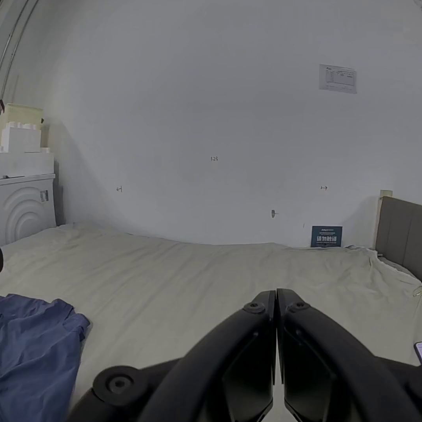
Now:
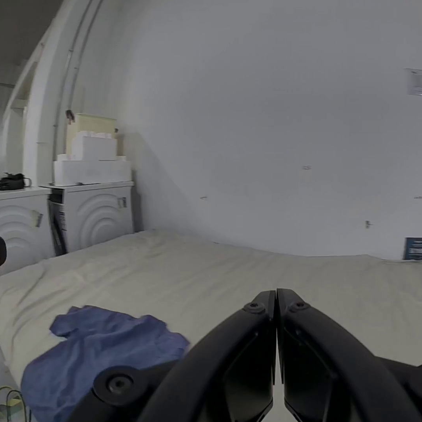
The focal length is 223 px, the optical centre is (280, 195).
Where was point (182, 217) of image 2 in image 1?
[100, 210]
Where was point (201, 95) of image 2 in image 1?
[121, 86]
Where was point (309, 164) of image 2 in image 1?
[216, 155]
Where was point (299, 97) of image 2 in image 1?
[210, 90]
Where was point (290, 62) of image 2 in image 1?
[207, 55]
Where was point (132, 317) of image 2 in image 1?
[46, 302]
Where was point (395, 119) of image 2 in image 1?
[302, 112]
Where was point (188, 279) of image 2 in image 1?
[97, 267]
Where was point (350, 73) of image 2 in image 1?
[263, 67]
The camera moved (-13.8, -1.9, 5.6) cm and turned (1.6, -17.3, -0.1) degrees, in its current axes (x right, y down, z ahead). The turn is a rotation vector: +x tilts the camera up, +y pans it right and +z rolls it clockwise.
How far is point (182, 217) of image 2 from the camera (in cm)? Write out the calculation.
Match in image 1: (100, 210)
Lens distortion: too large to triangulate
Depth: about 141.3 cm
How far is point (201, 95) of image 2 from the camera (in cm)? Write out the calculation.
Match in image 1: (121, 86)
Lens distortion: too large to triangulate
Depth: about 130.7 cm
